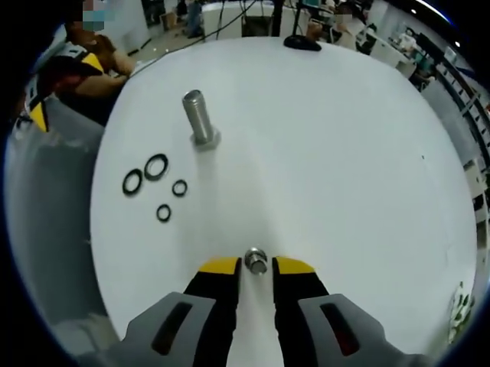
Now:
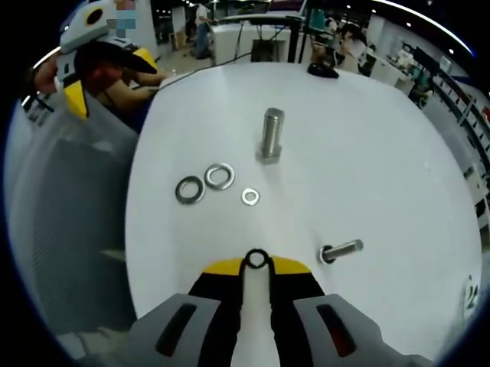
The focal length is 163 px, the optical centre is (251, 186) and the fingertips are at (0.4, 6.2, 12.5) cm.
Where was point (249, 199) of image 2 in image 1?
[180, 190]
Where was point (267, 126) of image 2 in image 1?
[189, 110]
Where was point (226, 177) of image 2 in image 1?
[162, 167]
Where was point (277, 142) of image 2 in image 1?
[209, 126]
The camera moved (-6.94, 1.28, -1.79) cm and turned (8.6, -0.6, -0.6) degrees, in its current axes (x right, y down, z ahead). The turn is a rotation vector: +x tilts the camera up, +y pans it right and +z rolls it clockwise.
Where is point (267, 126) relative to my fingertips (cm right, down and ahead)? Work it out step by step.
Same point in image 1: (189, 110)
Lens distortion: too large to triangulate
Depth by eye: about 15.4 cm
Right of the camera: about 1.7 cm
Down from the camera: about -6.0 cm
From the fingertips = (right, down, depth) - fingertips = (1.7, -6.0, 15.4) - (0.4, 6.2, 12.5) = (1.3, -12.2, 2.9) cm
Is that point where the fingertips would close? no
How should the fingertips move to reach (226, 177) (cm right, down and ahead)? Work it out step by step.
Same point in image 1: (162, 167)
Lens distortion: too large to triangulate
Depth by eye: about 18.6 cm
Right of the camera = (x - centre x) * depth / focal length = (226 - 251) * 18.6 / 163 = -2.9 cm
Down from the camera = (y - centre y) * depth / focal length = (177 - 186) * 18.6 / 163 = -1.0 cm
From the fingertips = (right, down, depth) - fingertips = (-2.9, -1.0, 18.6) - (0.4, 6.2, 12.5) = (-3.3, -7.2, 6.1) cm
Is that point where the fingertips would close? no
